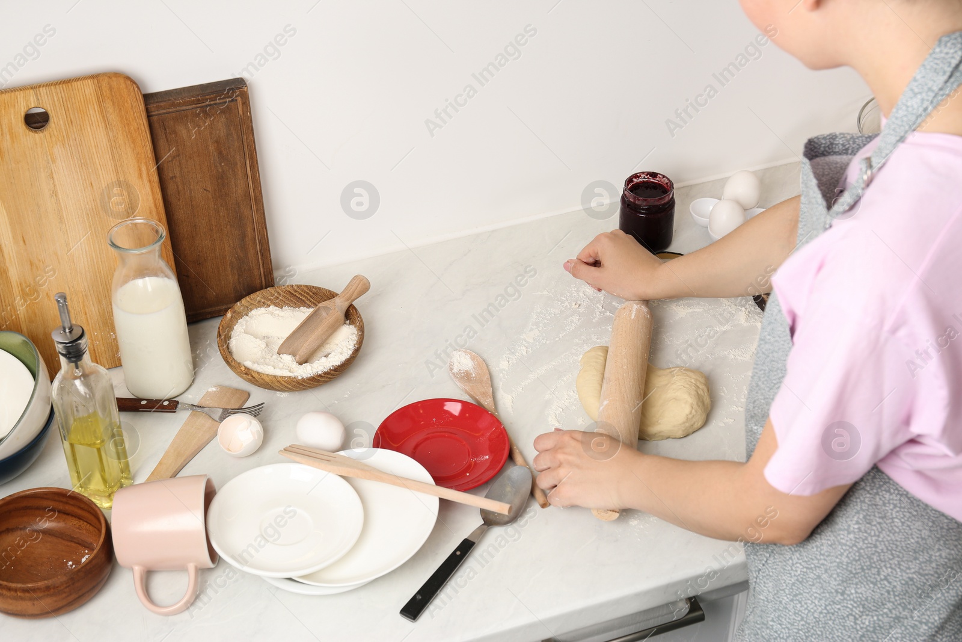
Of the metal fork and the surface at 540,240, the one in front from the camera's view is the metal fork.
Measured from the camera, the wooden spoon seen at 382,476 is 4 ft away.
The Euclidean distance from the glass milk bottle seen at 149,313 to the rolling pin seen at 624,378 measures 2 ft.
From where the picture was taken, the glass milk bottle seen at 149,313 is about 4 ft away.
A straight line from the oil bottle with spout seen at 88,417 to the surface at 540,240 would be 2 ft long.
